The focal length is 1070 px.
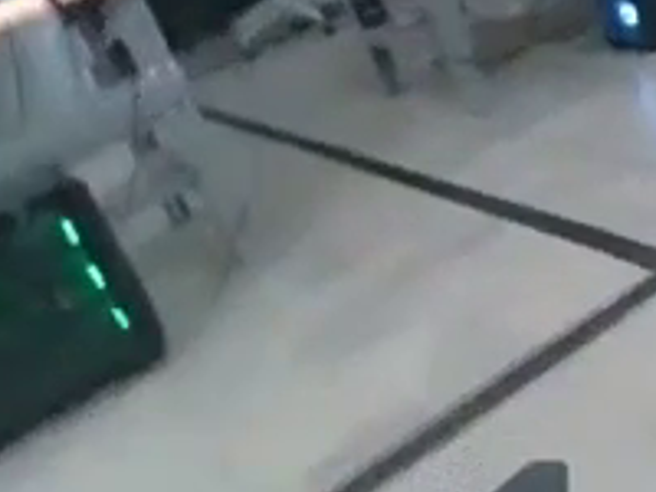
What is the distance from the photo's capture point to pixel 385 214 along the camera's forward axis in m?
3.083

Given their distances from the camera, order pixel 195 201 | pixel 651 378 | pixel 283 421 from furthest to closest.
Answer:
pixel 195 201
pixel 283 421
pixel 651 378

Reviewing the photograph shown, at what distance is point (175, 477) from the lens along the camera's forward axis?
225.0 cm

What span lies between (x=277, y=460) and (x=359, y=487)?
251 mm

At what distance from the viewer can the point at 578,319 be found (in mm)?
2168

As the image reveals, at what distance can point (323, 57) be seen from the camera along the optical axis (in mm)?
5001

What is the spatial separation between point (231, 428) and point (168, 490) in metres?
0.193

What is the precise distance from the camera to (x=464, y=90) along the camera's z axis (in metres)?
3.859

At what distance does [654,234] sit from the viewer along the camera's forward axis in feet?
7.757

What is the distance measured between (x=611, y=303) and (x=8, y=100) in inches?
60.82

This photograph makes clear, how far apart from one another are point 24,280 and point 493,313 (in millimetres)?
1067

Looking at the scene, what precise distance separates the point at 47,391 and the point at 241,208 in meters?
1.072

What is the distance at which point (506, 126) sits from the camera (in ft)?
11.014

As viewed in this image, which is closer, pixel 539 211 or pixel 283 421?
pixel 283 421

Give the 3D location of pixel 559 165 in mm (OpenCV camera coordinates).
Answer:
(643, -227, 2937)

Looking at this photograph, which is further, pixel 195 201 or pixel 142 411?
pixel 195 201

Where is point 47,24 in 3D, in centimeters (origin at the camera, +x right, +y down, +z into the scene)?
(-63.5, -51.8, 280.8)

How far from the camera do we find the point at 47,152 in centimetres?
266.0

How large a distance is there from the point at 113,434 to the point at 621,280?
118.0 centimetres

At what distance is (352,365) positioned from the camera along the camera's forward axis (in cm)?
238.4

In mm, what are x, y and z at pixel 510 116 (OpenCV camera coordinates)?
(589, -419, 3438)

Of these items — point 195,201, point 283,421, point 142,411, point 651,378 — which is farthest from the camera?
point 195,201
